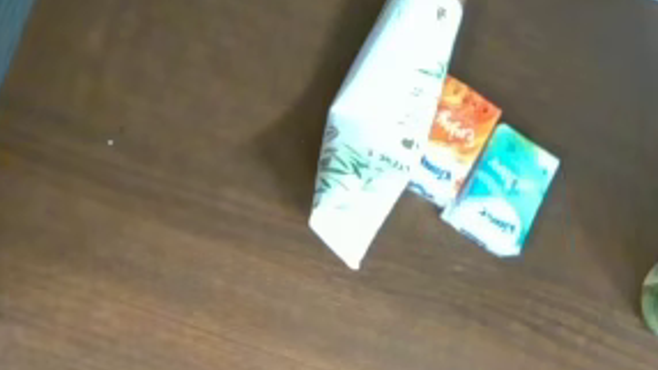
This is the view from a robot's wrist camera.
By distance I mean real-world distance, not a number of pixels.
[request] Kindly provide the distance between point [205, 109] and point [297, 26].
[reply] ~8.8 cm
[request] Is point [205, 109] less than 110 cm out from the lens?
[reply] Yes
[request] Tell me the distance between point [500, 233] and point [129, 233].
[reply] ~23.9 cm
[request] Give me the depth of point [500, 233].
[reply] ~49.9 cm
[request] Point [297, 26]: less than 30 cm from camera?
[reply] No
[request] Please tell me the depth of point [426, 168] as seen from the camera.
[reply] ~49.6 cm
